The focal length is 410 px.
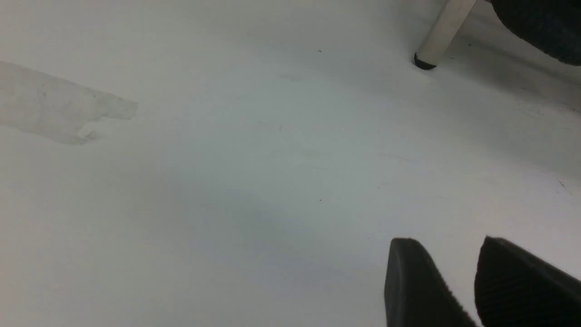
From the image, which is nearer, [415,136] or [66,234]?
[66,234]

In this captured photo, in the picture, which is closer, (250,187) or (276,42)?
(250,187)

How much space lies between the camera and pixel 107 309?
182 mm

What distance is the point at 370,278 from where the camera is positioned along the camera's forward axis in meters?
0.228

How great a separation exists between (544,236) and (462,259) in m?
0.080

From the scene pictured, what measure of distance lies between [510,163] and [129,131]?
288mm

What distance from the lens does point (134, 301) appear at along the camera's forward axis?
0.187m

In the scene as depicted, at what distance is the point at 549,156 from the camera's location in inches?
14.01

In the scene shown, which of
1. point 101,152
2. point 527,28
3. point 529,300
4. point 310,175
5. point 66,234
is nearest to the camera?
point 529,300

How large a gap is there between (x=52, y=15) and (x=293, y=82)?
179 mm

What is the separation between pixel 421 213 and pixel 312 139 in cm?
8.8

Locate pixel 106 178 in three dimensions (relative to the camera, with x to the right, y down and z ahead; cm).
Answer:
(-10.0, 0.5, 22.2)

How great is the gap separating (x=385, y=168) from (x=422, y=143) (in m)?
0.050

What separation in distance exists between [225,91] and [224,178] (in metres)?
0.079

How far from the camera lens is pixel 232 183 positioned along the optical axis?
242 millimetres

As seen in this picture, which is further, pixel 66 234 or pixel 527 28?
pixel 527 28

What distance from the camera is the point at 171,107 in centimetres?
26.8

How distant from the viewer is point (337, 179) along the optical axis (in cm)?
26.8

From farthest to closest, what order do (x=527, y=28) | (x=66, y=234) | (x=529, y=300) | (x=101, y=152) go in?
(x=527, y=28), (x=101, y=152), (x=66, y=234), (x=529, y=300)

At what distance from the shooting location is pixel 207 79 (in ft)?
0.967

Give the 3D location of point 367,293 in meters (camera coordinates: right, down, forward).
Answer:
(0.040, 0.067, 0.222)

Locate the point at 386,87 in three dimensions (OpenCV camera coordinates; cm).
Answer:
(8.1, -6.9, 35.2)

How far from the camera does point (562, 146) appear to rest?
1.224ft
